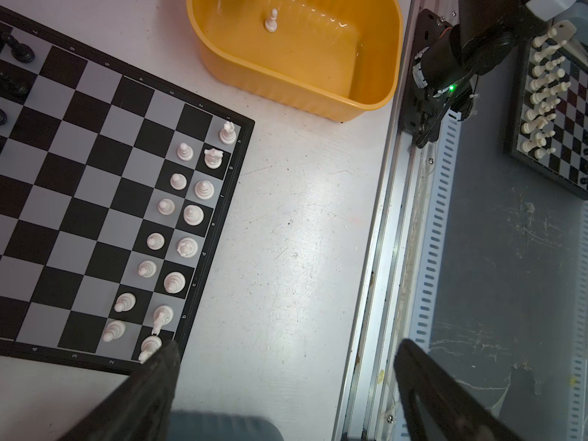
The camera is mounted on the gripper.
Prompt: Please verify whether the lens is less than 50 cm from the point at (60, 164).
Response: Yes

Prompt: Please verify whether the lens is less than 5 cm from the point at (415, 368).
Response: No

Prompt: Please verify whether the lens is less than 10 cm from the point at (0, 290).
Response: No

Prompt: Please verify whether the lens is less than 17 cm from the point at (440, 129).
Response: No

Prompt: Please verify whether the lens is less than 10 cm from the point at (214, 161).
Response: No

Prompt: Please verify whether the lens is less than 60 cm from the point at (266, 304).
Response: Yes

